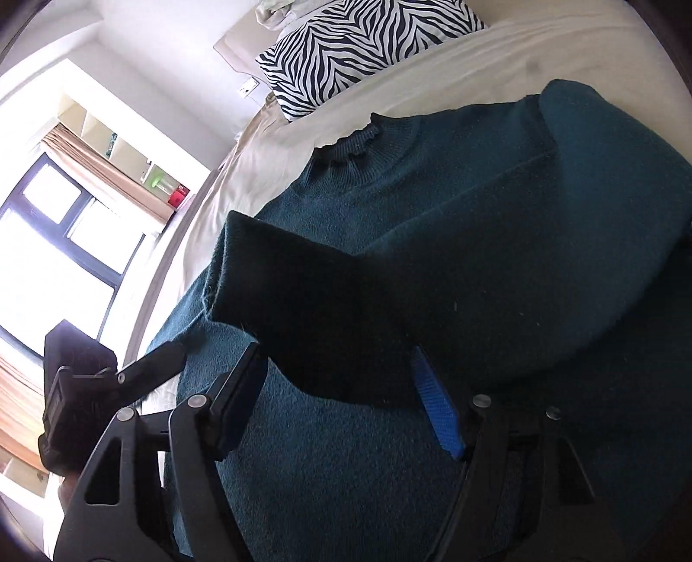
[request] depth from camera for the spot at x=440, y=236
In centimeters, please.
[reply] about 14.0 cm
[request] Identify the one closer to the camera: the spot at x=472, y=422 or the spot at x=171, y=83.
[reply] the spot at x=472, y=422
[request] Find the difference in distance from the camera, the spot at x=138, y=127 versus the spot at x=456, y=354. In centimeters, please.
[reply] about 130.6 cm
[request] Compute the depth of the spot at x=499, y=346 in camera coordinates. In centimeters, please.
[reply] about 10.0 cm
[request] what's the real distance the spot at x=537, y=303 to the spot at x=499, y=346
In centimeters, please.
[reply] about 2.6 cm
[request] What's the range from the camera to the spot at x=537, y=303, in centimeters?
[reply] about 9.5 cm
